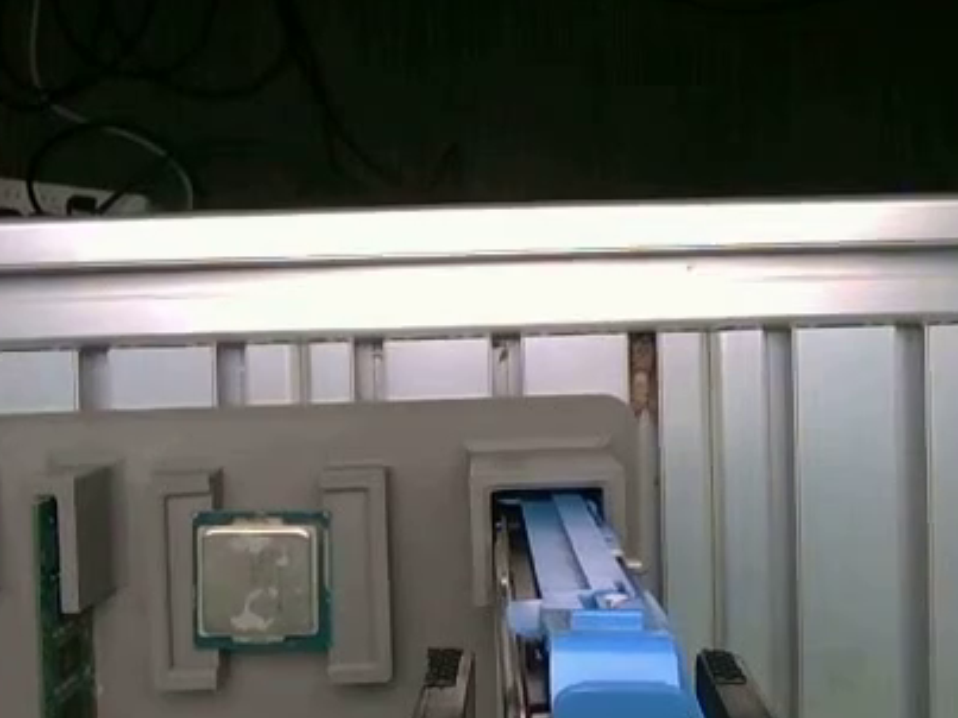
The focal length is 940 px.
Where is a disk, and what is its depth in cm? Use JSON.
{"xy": [619, 657], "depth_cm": 12.7}
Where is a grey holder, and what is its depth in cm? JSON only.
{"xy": [419, 443], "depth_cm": 26.5}
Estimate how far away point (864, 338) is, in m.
0.277
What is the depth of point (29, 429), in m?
0.261
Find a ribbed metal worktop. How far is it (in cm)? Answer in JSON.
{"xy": [916, 505], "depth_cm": 27.8}
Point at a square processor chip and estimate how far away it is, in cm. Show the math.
Location: (262, 581)
Edges: (193, 581), (329, 581)
Size in pixels = 329 - 193 = 136 px
True size ≈ 3.6 cm
Depth = focal length × true size / size in pixels = 940 × 3.6 / 136 = 24.9 cm
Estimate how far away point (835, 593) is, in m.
0.278
